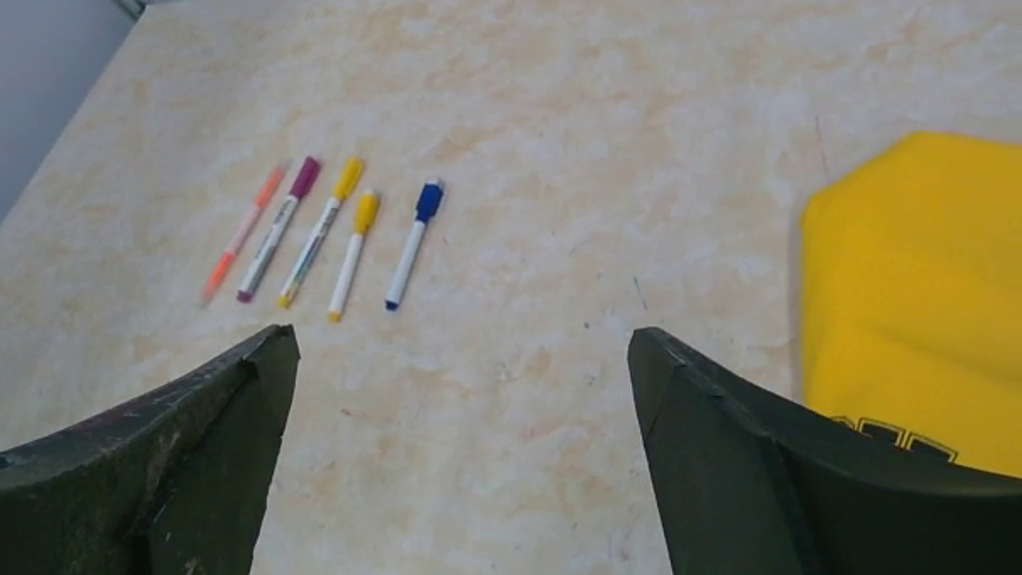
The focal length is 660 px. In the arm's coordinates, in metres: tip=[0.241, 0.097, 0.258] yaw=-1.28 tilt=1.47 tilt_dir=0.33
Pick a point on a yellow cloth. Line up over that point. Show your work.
Yellow cloth: pixel (911, 303)
Going straight down, the gripper lands at: (645, 528)
Offset right in the picture: about 0.144 m
Offset up in the picture: about 0.080 m
Picture right, in the arm's axes = (cos(yaw), sin(yaw)) = (cos(-1.28), sin(-1.28)) = (0.287, -0.958)
Picture up, in the arm's axes = (-sin(yaw), cos(yaw)) = (0.958, 0.287)
Move = offset right * picture right + offset up * picture up = 0.144 * (0.287, -0.958) + 0.080 * (0.958, 0.287) = (0.118, -0.115) m
Goal = tip + move = (0.241, 0.097) + (0.118, -0.115) = (0.359, -0.018) m
Distance to move = sqrt(0.118^2 + (-0.115)^2) = 0.165 m
Lined up before the move (within 0.02 m)? 0.165 >= 0.02, so no
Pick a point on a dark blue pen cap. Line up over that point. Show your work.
Dark blue pen cap: pixel (431, 197)
Going straight down, the gripper lands at: (645, 528)
Offset right in the picture: about -0.128 m
Offset up in the picture: about 0.245 m
Picture right, in the arm's axes = (cos(yaw), sin(yaw)) = (cos(-1.28), sin(-1.28)) = (0.287, -0.958)
Picture up, in the arm's axes = (-sin(yaw), cos(yaw)) = (0.958, 0.287)
Move = offset right * picture right + offset up * picture up = -0.128 * (0.287, -0.958) + 0.245 * (0.958, 0.287) = (0.198, 0.193) m
Goal = tip + move = (0.241, 0.097) + (0.198, 0.193) = (0.439, 0.290) m
Distance to move = sqrt(0.198^2 + 0.193^2) = 0.277 m
Lined up before the move (within 0.02 m)? 0.277 >= 0.02, so no
